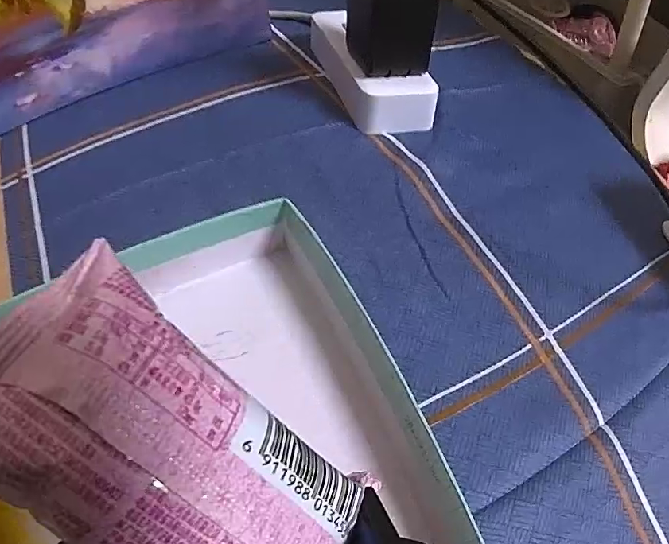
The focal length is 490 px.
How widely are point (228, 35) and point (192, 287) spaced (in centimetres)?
22.3

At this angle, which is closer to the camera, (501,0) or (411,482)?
(411,482)

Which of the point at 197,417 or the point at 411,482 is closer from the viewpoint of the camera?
the point at 197,417

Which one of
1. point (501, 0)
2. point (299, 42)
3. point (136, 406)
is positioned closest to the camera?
point (136, 406)

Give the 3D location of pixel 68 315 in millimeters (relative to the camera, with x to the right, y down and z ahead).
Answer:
(-47, 7, 78)

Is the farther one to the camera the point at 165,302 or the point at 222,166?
the point at 222,166

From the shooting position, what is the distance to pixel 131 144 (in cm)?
27.0

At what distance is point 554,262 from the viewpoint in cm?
23.8

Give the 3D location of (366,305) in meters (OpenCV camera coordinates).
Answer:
(0.014, 0.014, 0.212)

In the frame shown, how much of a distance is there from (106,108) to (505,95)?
276mm

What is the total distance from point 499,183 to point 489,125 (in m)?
0.056

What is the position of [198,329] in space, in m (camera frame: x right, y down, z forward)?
(-0.056, 0.024, 0.197)

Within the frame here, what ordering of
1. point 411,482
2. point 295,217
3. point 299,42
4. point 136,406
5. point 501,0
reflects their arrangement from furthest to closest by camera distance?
point 501,0
point 299,42
point 295,217
point 411,482
point 136,406

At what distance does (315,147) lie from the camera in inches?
10.70

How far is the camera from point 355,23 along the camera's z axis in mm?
260

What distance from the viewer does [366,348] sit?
176mm

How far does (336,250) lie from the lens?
229 millimetres

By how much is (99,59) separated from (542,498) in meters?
0.361

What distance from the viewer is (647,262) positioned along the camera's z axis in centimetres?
24.7

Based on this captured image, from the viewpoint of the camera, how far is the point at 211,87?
12.06 inches

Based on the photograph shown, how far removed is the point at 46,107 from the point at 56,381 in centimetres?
30.2

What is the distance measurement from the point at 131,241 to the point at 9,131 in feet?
0.547

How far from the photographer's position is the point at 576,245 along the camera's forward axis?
24.7 cm
